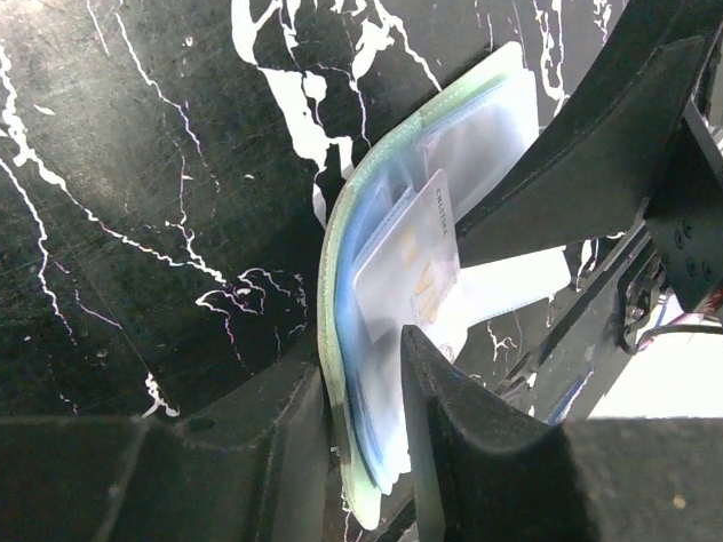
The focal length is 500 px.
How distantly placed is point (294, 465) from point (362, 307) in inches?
2.35

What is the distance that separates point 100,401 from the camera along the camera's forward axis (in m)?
0.117

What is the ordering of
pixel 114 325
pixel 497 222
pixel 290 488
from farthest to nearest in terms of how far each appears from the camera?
1. pixel 497 222
2. pixel 114 325
3. pixel 290 488

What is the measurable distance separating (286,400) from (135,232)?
2.18 inches

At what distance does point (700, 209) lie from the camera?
0.138 metres

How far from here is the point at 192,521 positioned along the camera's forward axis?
45mm

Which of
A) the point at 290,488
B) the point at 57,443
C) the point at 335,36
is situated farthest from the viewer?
the point at 335,36

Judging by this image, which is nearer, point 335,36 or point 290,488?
point 290,488

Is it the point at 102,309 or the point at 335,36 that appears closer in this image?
the point at 102,309

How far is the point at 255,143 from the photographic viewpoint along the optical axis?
0.127 m

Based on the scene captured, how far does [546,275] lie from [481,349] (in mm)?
49

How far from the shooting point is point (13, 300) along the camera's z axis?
0.099 metres

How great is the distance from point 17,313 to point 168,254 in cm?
3.2

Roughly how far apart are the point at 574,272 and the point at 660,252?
13.7cm

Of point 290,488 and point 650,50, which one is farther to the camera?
point 650,50

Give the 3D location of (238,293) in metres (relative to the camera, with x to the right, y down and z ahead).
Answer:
(-0.033, 0.006, 0.136)

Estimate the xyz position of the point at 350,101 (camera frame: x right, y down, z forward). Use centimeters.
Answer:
(-0.3, -5.0, 14.5)

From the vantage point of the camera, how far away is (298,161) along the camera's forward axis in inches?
5.43

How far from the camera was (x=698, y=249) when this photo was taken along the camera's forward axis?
14.3cm

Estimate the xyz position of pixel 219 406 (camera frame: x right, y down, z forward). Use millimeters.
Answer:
(-24, 23, 85)

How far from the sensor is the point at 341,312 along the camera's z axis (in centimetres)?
12.3

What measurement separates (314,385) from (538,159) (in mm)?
98

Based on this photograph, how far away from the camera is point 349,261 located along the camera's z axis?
130 millimetres
